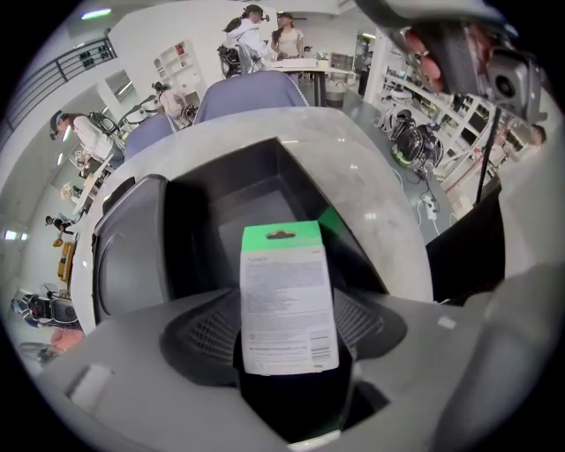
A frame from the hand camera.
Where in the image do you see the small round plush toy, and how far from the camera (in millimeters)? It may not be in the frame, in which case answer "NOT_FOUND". NOT_FOUND
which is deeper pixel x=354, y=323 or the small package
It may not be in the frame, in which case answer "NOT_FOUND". small package
